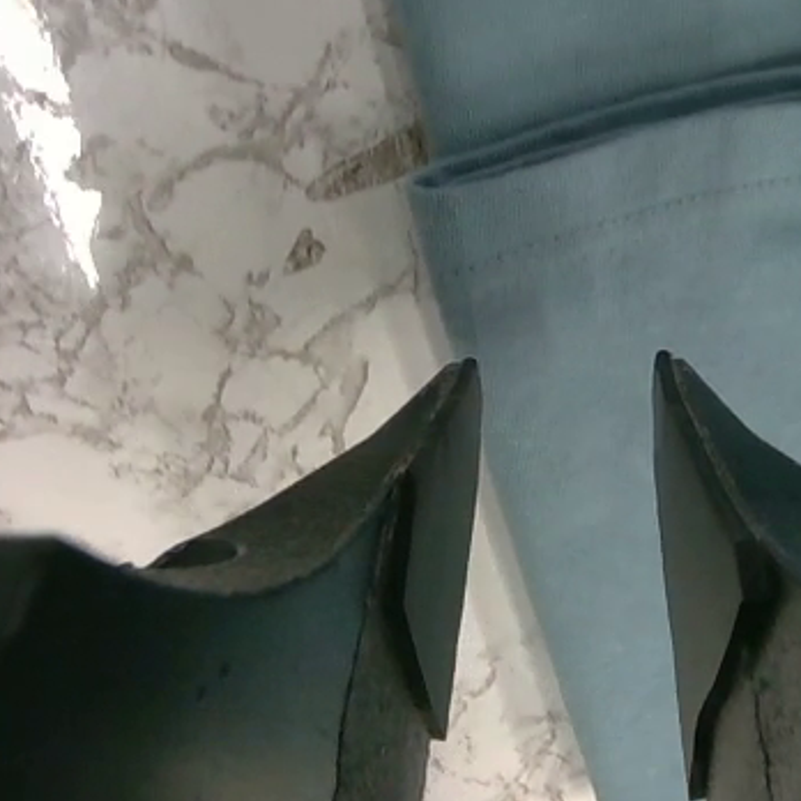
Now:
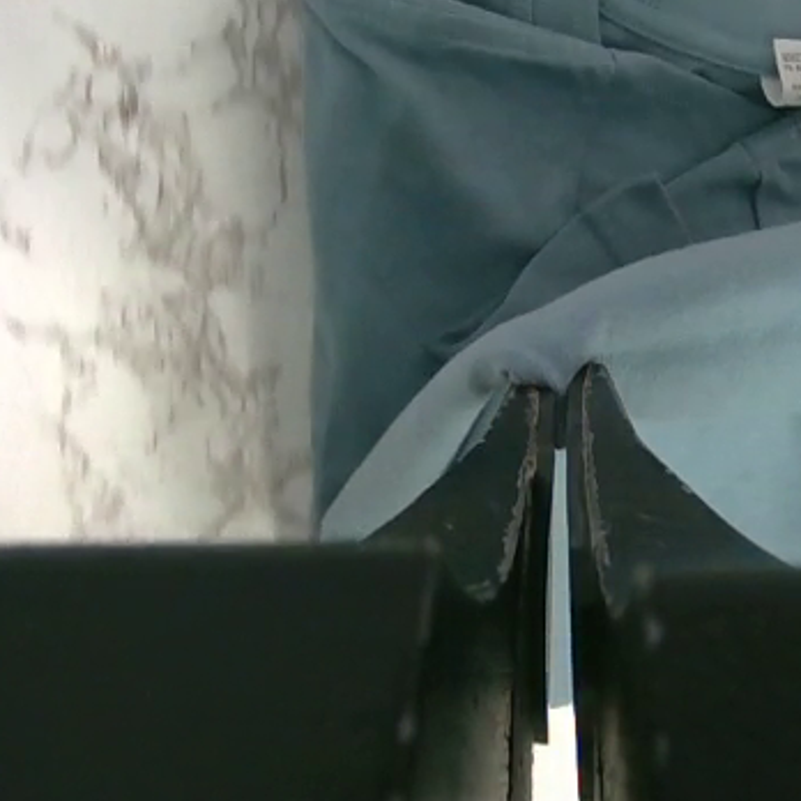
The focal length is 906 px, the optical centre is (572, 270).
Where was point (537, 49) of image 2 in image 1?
out of view
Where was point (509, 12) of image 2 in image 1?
out of view
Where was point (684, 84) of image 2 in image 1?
out of view
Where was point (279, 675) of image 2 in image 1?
on the gripper
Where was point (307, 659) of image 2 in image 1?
on the gripper
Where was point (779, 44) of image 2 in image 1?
out of view
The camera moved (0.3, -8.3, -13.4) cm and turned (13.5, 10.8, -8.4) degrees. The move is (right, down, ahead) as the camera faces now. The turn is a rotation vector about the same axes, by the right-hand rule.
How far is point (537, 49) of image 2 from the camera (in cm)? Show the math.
Match in image 1: out of view, so can't triangulate
Estimated depth ≈ 24.6 cm
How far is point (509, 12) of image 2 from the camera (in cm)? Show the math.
Match in image 1: out of view, so can't triangulate
Estimated depth ≈ 24.3 cm
